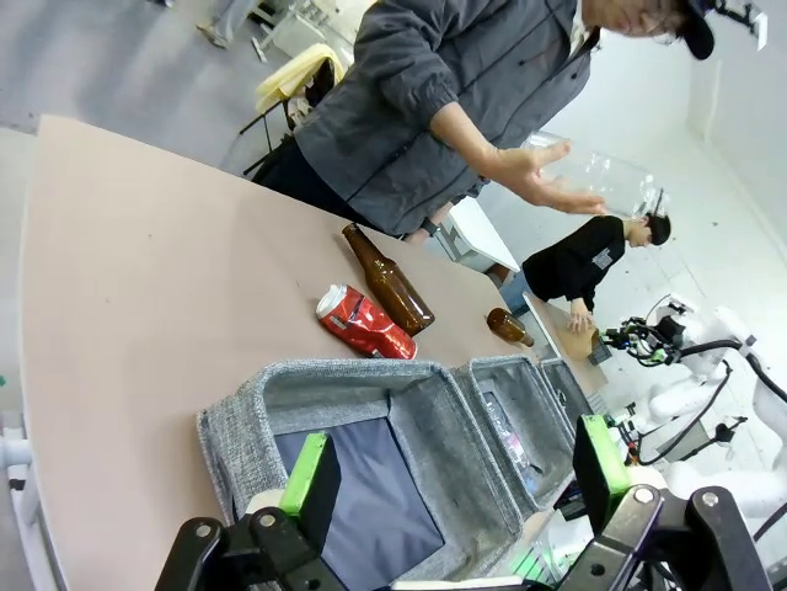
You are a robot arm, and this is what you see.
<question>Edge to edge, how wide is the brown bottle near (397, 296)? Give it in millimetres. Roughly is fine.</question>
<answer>51</answer>
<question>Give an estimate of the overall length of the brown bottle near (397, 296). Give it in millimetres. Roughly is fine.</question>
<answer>197</answer>
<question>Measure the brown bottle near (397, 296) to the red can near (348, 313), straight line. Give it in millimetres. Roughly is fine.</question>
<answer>138</answer>
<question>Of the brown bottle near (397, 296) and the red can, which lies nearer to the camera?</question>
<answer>red can</answer>
